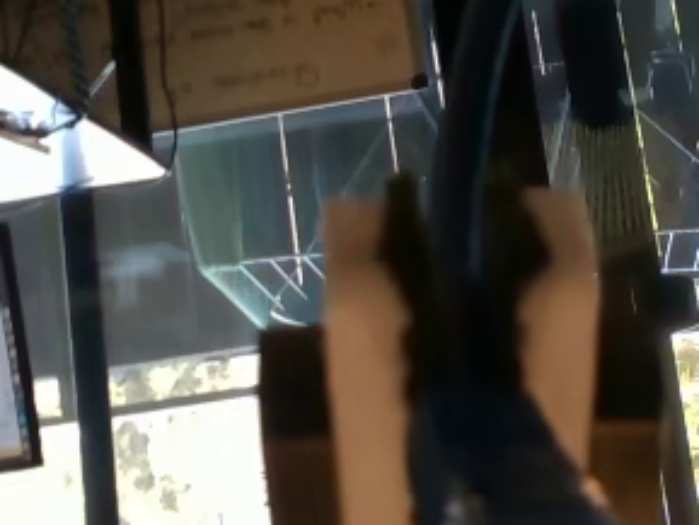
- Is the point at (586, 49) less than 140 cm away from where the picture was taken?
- No
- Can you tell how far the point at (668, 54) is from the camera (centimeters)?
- 289.1 cm.
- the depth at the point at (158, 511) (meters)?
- The point at (158, 511) sits about 2.993 m away.
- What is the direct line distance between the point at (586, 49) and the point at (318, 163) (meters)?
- My estimate is 0.544 m.
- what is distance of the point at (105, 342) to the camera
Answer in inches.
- The depth is 118.6 in.
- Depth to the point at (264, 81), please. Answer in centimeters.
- It's roughly 248.5 cm from the lens.
